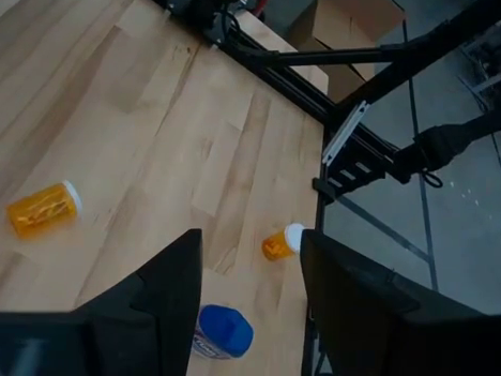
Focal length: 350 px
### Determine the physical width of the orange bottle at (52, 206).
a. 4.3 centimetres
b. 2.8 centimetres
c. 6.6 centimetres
a.

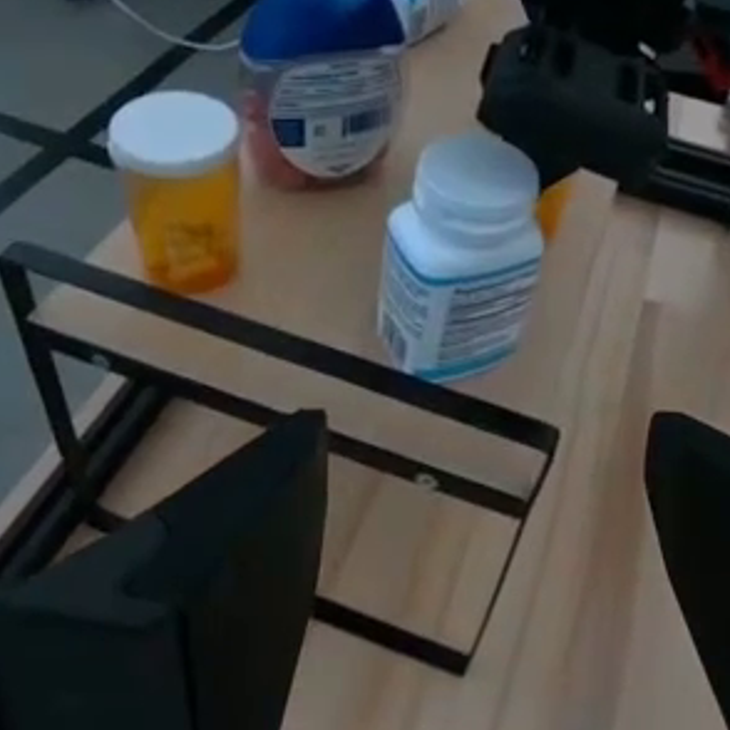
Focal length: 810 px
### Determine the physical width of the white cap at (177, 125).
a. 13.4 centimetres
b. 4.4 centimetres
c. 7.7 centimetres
b.

